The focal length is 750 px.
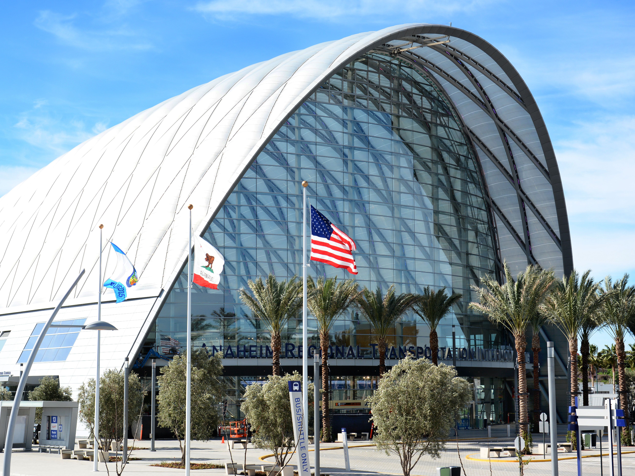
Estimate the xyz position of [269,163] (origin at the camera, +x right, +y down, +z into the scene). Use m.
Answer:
(-3.62, -5.63, 56.44)

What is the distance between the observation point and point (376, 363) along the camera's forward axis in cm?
5769

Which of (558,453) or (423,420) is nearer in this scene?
(423,420)

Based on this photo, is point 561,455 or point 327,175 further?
point 327,175

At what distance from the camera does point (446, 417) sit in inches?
999

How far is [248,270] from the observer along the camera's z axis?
54.3 metres

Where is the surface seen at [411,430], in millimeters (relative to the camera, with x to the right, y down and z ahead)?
(3128, 6384, 24981)

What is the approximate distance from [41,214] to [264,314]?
95.5 feet

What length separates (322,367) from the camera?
46.0 metres

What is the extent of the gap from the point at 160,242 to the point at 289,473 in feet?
90.8

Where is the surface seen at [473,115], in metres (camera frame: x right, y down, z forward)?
(14.04, -11.04, 67.76)

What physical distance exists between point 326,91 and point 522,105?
16.7 m

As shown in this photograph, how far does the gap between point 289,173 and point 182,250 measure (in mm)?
11362

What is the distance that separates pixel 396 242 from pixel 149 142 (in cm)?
2181

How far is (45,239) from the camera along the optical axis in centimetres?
6178

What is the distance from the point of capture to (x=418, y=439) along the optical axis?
82.5 feet

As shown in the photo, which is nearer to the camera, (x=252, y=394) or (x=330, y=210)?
(x=252, y=394)

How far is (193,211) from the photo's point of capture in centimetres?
5266

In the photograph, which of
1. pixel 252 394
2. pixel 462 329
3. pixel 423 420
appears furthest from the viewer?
pixel 462 329

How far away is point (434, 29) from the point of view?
54868 millimetres

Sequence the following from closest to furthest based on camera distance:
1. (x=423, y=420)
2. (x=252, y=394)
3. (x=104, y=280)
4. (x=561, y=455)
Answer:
(x=423, y=420), (x=252, y=394), (x=561, y=455), (x=104, y=280)

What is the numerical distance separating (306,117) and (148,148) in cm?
1302

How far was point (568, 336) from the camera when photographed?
163 feet
